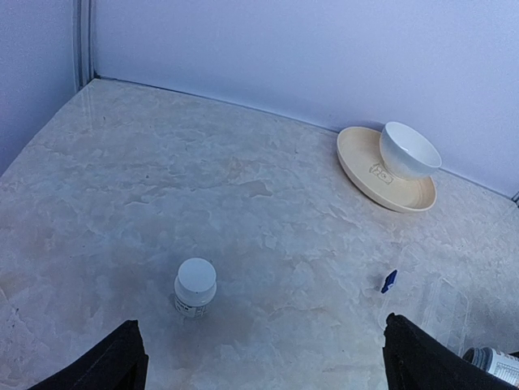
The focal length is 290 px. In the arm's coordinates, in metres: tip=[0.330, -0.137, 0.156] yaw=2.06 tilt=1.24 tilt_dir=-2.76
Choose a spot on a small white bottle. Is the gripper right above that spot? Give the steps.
Small white bottle: at (195, 280)
Where the gripper would land: (210, 381)
Error right in the image ~ -0.022 m
Error up in the image ~ 0.065 m
Image right, in the arm's axes = (cos(yaw), sin(yaw)) = (cos(2.06), sin(2.06)) = (-0.470, 0.883)
Image up, in the arm's axes = (-sin(yaw), cos(yaw)) = (-0.883, -0.470)
Move = error right * image right + error up * image up = -0.022 * (-0.470, 0.883) + 0.065 * (-0.883, -0.470) = (-0.047, -0.050) m
Goal = tip + move = (0.330, -0.137) + (-0.047, -0.050) = (0.283, -0.187) m
Distance to move = sqrt((-0.047)**2 + (-0.050)**2) = 0.069 m
Lined up (within 0.02 m)? 0.069 >= 0.02, so no
